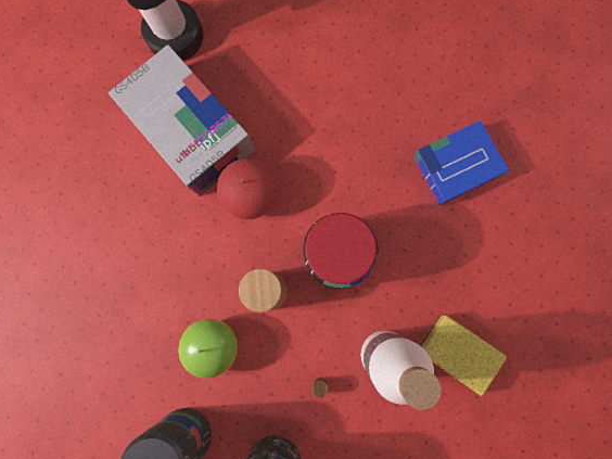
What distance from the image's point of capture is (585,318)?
604 mm

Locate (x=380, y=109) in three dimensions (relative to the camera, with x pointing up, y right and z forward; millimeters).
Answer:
(161, 100, 652)

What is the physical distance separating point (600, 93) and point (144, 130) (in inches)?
23.29

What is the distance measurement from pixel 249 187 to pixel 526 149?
0.36 meters

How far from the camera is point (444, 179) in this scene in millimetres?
607

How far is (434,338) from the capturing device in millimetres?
581

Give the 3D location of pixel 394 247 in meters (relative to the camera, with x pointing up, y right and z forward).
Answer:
(-0.024, 0.113, 0.626)

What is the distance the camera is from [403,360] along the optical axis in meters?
0.43

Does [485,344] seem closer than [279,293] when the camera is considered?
No

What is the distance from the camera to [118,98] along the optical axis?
1.977 feet

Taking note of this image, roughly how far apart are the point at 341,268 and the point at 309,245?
0.138 feet

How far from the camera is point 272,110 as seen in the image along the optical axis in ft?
2.16

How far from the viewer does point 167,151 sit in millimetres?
591

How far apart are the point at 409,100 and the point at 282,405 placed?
1.398 feet

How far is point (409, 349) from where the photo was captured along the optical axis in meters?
0.45

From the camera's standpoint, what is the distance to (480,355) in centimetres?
57.7

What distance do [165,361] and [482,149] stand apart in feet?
1.57

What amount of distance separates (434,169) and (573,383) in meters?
0.31

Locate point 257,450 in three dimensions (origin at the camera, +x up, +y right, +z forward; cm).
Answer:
(-24.4, -5.3, 54.4)
